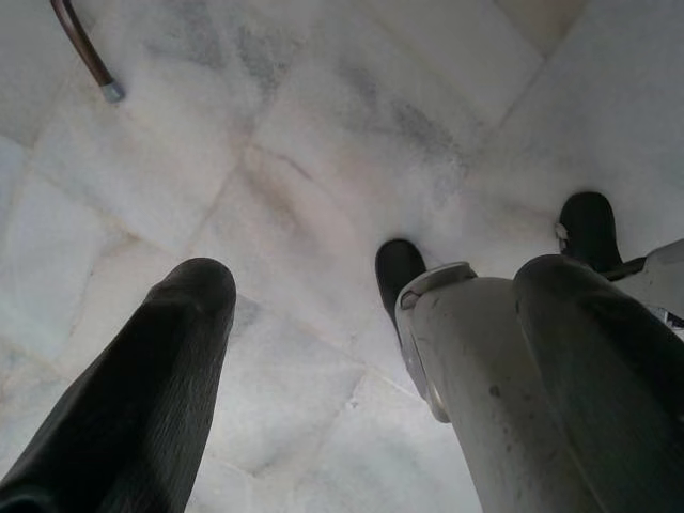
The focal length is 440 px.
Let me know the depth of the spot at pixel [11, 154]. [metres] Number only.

0.60

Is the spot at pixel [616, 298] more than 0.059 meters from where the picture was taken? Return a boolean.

true

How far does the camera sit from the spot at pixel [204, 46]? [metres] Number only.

0.57

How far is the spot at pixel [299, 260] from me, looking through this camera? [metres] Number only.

0.60

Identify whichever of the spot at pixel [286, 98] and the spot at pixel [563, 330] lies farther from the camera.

spot at pixel [286, 98]

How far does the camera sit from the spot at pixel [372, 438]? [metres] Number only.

0.62

